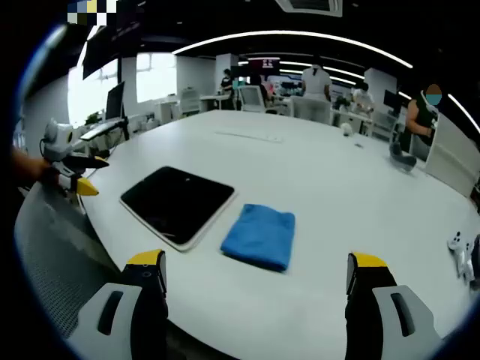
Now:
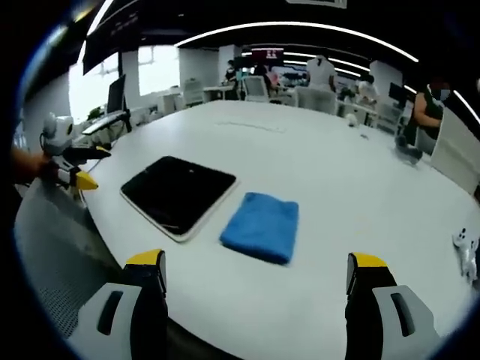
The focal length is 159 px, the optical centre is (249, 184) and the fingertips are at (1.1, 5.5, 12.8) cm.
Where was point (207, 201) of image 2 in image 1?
[207, 212]
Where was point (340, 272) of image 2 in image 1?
[338, 277]
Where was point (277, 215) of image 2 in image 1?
[274, 225]
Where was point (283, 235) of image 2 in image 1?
[281, 245]
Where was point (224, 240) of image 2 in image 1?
[225, 249]
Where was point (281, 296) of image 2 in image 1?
[280, 302]
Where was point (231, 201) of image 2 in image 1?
[230, 212]
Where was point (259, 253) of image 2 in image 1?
[258, 261]
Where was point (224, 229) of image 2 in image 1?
[224, 239]
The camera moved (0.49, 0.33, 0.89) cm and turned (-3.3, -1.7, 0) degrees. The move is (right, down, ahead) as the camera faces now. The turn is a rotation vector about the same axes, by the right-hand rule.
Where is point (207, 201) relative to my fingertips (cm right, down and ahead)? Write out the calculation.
In image 1: (207, 212)
Lens distortion: small
With the camera's turn undone = (207, 212) rotated by (3.3, 1.7, 0) degrees = (212, 202)
Shift in x = 212 − 207 = 5 px, too small to triangulate
Estimated depth ≈ 24.5 cm
Right of the camera ≈ -6.8 cm
Down from the camera ≈ 2.7 cm
From the fingertips = (right, down, depth) − fingertips = (-6.8, 2.7, 24.5) − (1.1, 5.5, 12.8) = (-7.9, -2.8, 11.7) cm
Between the fingers? no
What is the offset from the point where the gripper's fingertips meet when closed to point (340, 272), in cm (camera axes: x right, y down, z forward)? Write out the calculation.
In image 1: (338, 277)
Lens distortion: too large to triangulate
Estimated depth ≈ 15.2 cm
Right of the camera ≈ 11.2 cm
Down from the camera ≈ 11.0 cm
From the fingertips = (right, down, depth) − fingertips = (11.2, 11.0, 15.2) − (1.1, 5.5, 12.8) = (10.1, 5.5, 2.4) cm
Between the fingers? no
